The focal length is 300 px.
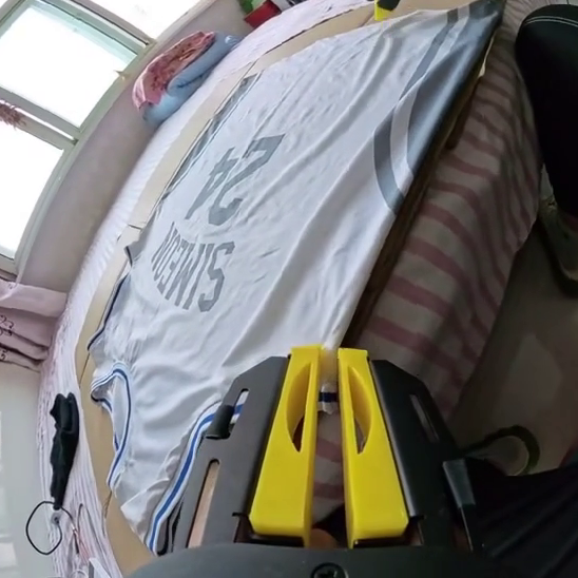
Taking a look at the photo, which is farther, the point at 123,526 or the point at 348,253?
the point at 123,526

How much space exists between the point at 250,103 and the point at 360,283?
0.84 metres

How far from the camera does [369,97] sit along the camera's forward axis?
1.503 feet

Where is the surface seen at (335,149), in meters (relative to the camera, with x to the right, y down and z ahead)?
(0.069, -0.225, 0.450)

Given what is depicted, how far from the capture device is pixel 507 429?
75.5 centimetres

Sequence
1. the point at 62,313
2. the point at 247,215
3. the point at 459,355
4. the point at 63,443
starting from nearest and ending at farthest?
the point at 459,355, the point at 247,215, the point at 63,443, the point at 62,313

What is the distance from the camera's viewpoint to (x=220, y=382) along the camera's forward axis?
388 mm

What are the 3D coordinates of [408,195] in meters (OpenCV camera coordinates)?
(0.140, -0.117, 0.336)

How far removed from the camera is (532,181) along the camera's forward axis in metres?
0.46

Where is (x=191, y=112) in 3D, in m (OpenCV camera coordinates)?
(-0.666, -1.209, 1.813)

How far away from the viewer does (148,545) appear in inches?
12.26

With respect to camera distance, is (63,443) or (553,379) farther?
(63,443)

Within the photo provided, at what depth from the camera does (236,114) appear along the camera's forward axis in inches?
35.88

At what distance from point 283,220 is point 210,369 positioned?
0.25m

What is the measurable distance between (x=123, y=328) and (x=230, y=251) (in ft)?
1.64

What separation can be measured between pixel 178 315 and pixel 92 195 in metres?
3.01

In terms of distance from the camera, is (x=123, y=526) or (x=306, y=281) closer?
(x=306, y=281)

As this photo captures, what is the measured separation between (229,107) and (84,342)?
1191mm

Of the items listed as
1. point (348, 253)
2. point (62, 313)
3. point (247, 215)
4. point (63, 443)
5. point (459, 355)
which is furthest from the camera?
point (62, 313)

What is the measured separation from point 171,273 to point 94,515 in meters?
0.79

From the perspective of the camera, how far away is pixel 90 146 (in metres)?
2.55

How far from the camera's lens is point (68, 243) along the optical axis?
2.64m

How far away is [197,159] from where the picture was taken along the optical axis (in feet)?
3.19
